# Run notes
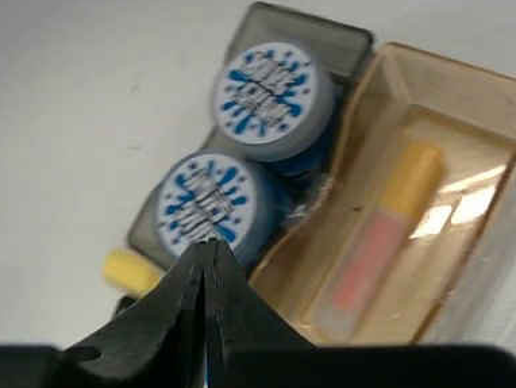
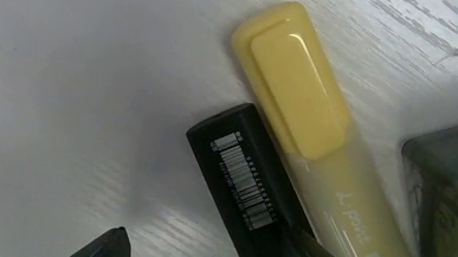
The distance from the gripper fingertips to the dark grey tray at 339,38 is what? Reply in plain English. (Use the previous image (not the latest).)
16.6 centimetres in a straight line.
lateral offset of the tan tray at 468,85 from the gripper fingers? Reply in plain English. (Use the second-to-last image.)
12.1 centimetres right to line up with the tan tray at 468,85.
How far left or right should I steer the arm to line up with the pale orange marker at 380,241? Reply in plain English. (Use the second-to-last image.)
Something like 8.6 centimetres right.
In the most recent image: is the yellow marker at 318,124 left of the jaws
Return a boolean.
False
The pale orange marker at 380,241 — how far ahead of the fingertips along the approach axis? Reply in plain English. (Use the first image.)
That'd be 7.6 centimetres.
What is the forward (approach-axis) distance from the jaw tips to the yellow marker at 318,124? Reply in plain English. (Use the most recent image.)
Close to 1.9 centimetres.
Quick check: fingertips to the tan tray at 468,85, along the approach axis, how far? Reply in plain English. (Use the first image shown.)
Around 11.7 centimetres forward.
